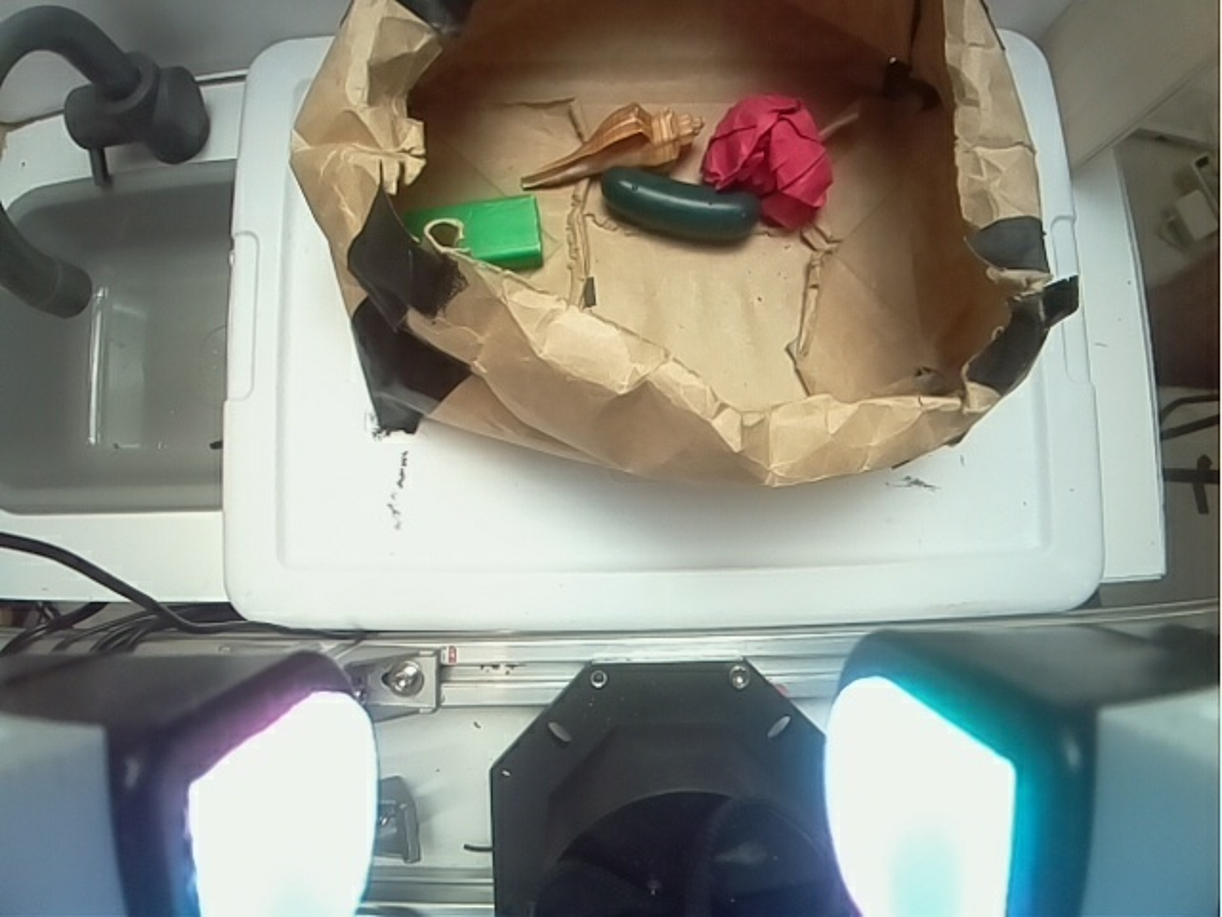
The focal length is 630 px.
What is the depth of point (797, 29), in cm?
28.8
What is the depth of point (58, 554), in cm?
30.3
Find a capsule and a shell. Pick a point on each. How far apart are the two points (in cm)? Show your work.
Capsule: at (682, 203), depth ≈ 28.3 cm
Shell: at (621, 144), depth ≈ 28.4 cm
Gap in the image plane ≈ 3.9 cm
Depth gap = 28.4 - 28.3 = 0.1 cm
Straight-line distance = √(gap in the image plane² + depth gap²) = √(3.9² + 0.1²) = 3.9 cm
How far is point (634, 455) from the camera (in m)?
0.200
